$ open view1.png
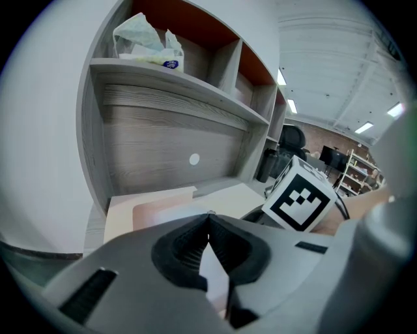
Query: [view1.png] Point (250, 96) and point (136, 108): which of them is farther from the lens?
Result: Point (250, 96) is further.
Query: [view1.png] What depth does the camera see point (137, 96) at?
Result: 0.190 m or so.
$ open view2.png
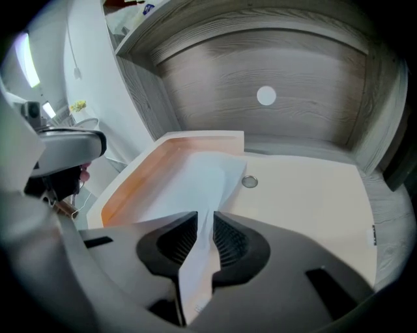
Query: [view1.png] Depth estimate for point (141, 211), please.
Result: The depth is 0.188 m.
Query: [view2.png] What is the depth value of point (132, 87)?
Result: 0.181 m, roughly.
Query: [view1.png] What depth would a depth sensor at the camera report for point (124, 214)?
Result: Estimated at 0.151 m.
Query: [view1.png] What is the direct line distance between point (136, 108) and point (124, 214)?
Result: It comes to 0.261 m.
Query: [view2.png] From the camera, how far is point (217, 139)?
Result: Around 0.210 m.
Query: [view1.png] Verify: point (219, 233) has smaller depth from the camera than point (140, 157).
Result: Yes.
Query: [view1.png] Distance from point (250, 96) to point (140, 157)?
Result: Best guess: 0.592 m.
